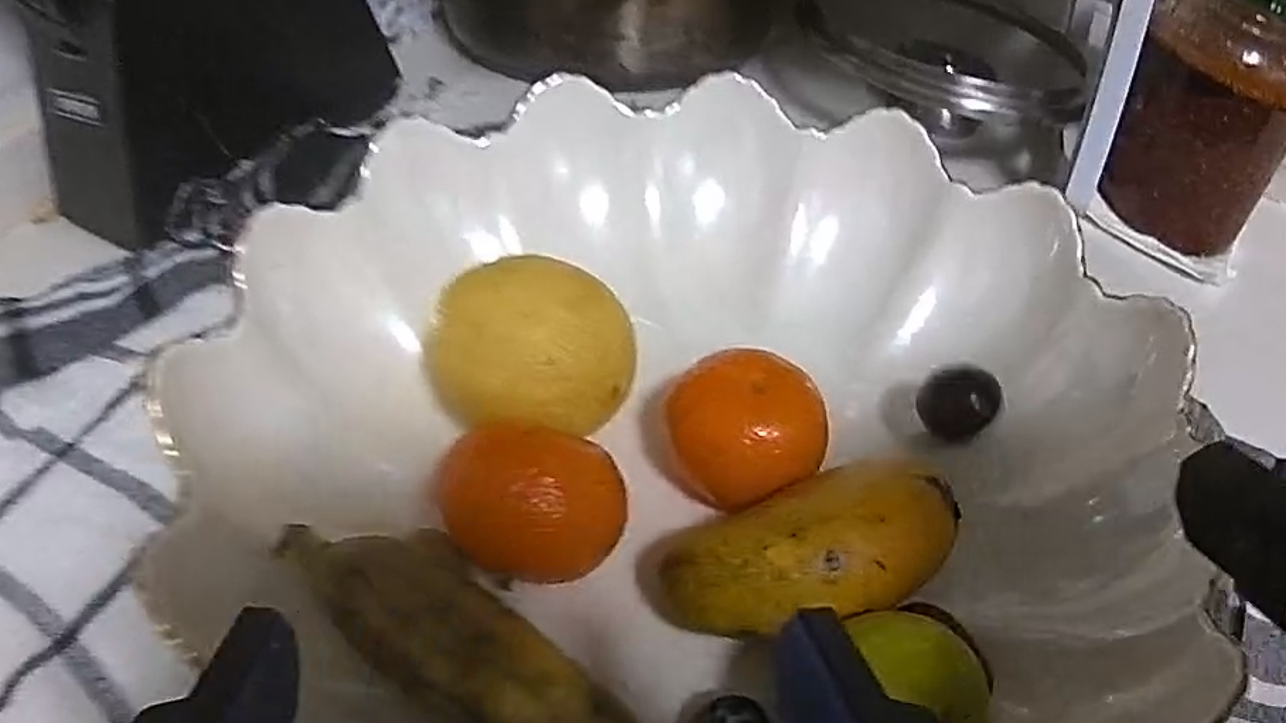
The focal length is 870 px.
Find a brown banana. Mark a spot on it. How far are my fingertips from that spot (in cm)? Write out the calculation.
Where the fingertips would meet: pixel (535, 623), depth ≈ 13.1 cm
Brown banana: pixel (477, 668), depth ≈ 17.9 cm
Ahead = object depth - fingertip depth = 17.9 - 13.1 = 4.8 cm
Right of the fingertips ≈ -1.2 cm
Down from the fingertips ≈ 2.3 cm
Total distance = sqrt(ahead^2 + right^2 + down^2) = sqrt(4.8^2 + (-1.2)^2 + 2.3^2) = 5.5 cm
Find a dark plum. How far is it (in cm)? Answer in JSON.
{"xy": [958, 406], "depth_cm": 24.7}
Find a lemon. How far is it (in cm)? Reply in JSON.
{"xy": [534, 345], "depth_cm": 23.1}
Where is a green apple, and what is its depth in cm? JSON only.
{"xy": [930, 668], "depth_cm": 16.0}
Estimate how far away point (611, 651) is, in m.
0.218
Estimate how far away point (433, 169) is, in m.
0.286
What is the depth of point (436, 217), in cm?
28.6
